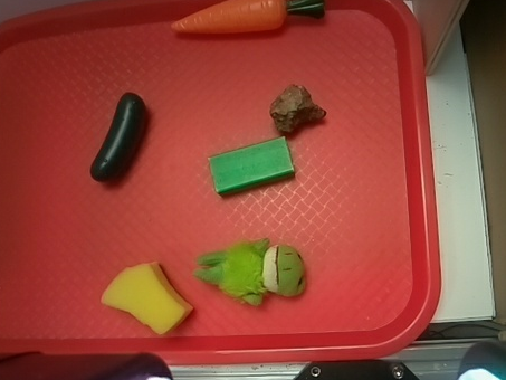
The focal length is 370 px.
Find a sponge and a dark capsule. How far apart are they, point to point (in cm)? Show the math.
Sponge: at (148, 297), depth ≈ 26.9 cm
Dark capsule: at (117, 136), depth ≈ 28.2 cm
Gap in the image plane ≈ 12.7 cm
Depth gap = 28.2 - 26.9 = 1.3 cm
Distance = √(gap in the image plane² + depth gap²) = √(12.7² + 1.3²) = 12.8 cm
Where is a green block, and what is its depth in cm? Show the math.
Position in the image: (253, 167)
Edges: (213, 177), (290, 156)
Span in pixels = √((290 - 213)² + (177 - 156)²) = 80 px
Actual span ≈ 6.1 cm
Depth = focal length × actual span / span in pixels = 370 × 6.1 / 80 = 28.2 cm
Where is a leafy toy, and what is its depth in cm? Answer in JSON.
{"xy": [255, 269], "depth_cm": 26.0}
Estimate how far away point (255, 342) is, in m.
0.281
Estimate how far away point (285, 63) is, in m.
0.305
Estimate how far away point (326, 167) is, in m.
0.297
